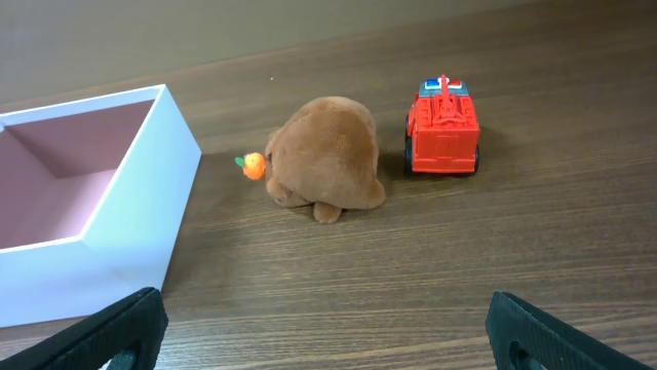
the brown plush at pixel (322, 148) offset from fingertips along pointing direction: 0.165 m
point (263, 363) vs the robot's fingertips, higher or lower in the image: lower
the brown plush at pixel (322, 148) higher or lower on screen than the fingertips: higher
